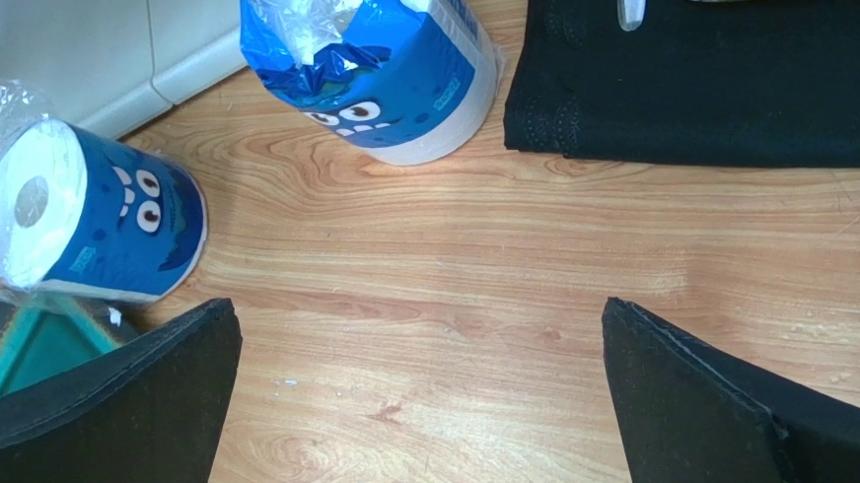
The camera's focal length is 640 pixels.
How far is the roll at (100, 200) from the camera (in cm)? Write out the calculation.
Physical size ~ 10.5 cm
Opposite edges: (66, 294), (121, 144)
Size in pixels = sqrt((121 - 66)**2 + (294 - 144)**2) = 160 px
Distance = focal length * physical size / size in pixels = 640 * 10.5 / 160 = 42.0 cm
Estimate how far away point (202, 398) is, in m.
0.127
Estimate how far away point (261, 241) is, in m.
0.451
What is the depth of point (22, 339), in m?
0.528
